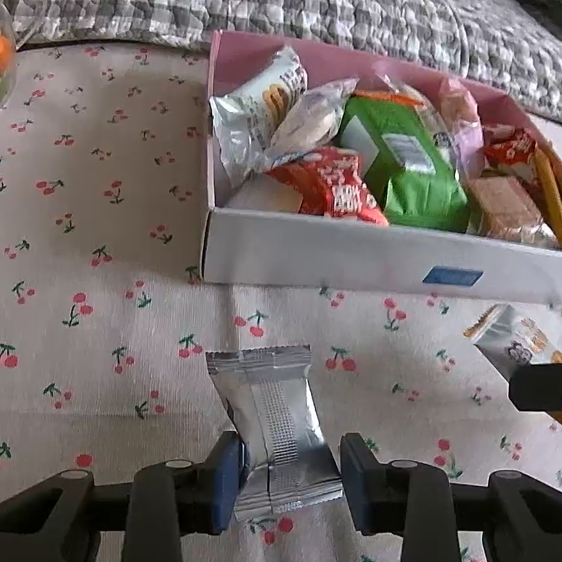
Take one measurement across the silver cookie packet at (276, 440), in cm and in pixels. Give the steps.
True span ~ 5.1 cm
Edge pixels: (259, 348), (290, 510)
Span in the image = sqrt((290 - 259)**2 + (510 - 348)**2) = 165 px
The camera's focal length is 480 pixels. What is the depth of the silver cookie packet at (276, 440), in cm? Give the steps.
Depth = focal length * true span / span in the image = 480 * 5.1 / 165 = 14.8 cm
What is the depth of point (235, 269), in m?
0.214
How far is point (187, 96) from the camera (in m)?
0.301
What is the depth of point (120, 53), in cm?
31.0
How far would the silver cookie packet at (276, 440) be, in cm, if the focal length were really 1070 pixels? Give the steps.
Depth = focal length * true span / span in the image = 1070 * 5.1 / 165 = 33.1 cm
